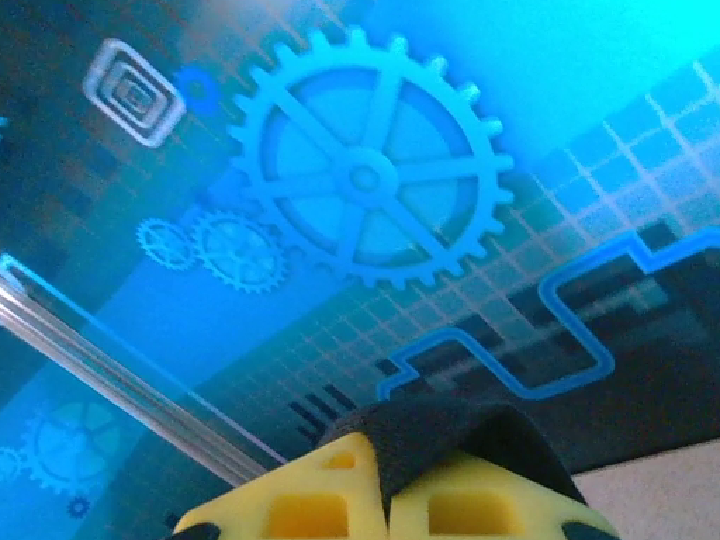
**Question:** Tell me which of the point at x=190, y=474 and the point at x=363, y=213 is more distant from the lens.
**Answer:** It would be the point at x=190, y=474.

**Question:** Tell me which of the point at x=291, y=242 and the point at x=452, y=52 is more distant from the lens.
**Answer:** It would be the point at x=291, y=242.

**Question:** Tell me which of the point at x=113, y=360 and the point at x=118, y=120 is more distant from the lens.
**Answer:** It would be the point at x=113, y=360.

**Question:** Would you say the point at x=103, y=54 sits under 70 centimetres away from the camera? (Y/N)
**Answer:** Y

**Question:** Find the distance between the point at x=118, y=120 and the point at x=363, y=213.
**Answer:** Straight line: 27.8 centimetres.

**Question:** Now find how far the point at x=291, y=242 is from the point at x=103, y=54.
**Answer:** My estimate is 26.5 centimetres.

